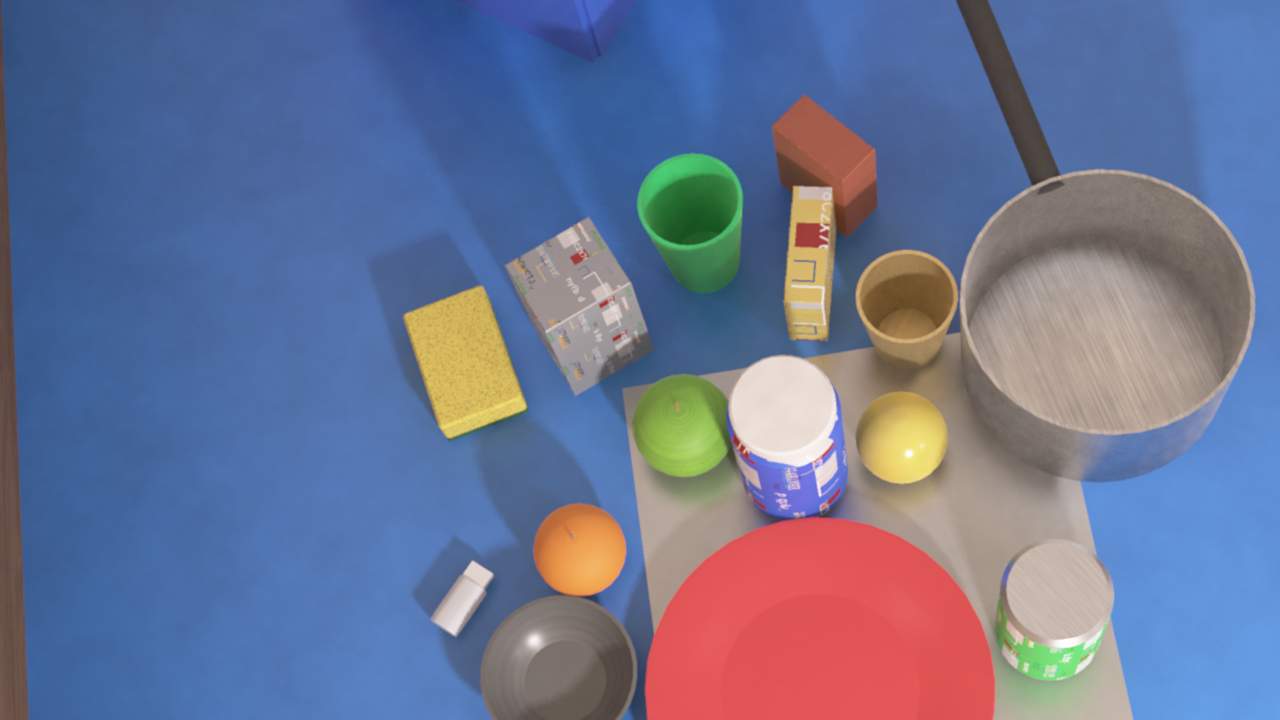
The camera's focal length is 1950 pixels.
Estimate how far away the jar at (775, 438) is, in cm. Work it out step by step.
Physical size ≈ 7.6 cm
Edge pixels: (732, 443), (843, 431)
Apparent size = √((843 − 732)² + (443 − 431)²) = 112 px
Depth = focal length × physical size ÷ apparent size = 1950 × 7.6 ÷ 112 = 132.3 cm
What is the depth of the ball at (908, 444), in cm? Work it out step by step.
Physical size ≈ 6.5 cm
Edge pixels: (869, 405), (933, 469)
Apparent size = √((933 − 869)² + (469 − 405)²) = 91 px
Depth = focal length × physical size ÷ apparent size = 1950 × 6.5 ÷ 91 = 139.3 cm
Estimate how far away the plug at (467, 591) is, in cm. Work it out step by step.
Physical size ≈ 5.3 cm
Edge pixels: (442, 628), (484, 569)
Apparent size = √((484 − 442)² + (628 − 569)²) = 72 px
Depth = focal length × physical size ÷ apparent size = 1950 × 5.3 ÷ 72 = 143.5 cm
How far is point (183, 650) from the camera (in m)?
1.473
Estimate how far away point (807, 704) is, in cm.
139.2
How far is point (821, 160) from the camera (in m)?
1.442
